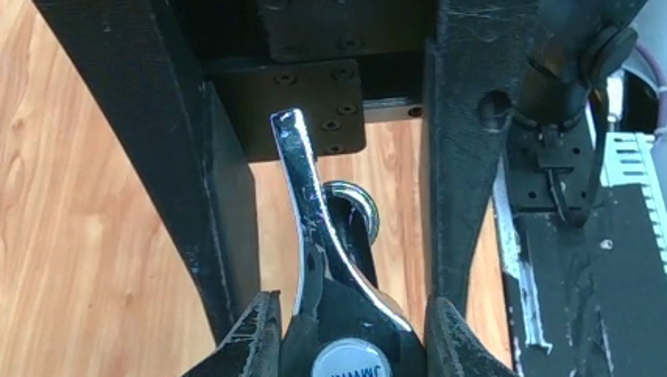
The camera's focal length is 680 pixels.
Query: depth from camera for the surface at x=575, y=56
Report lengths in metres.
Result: Looks like 0.450 m.
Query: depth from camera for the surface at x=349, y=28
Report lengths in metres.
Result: Looks like 0.160 m.
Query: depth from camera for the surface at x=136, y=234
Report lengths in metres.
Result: Looks like 0.494 m.
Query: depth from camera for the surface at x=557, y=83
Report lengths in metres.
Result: Looks like 0.482 m.
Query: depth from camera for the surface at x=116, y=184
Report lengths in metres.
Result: Looks like 0.516 m.
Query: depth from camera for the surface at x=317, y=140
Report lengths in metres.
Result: Looks like 0.204 m.
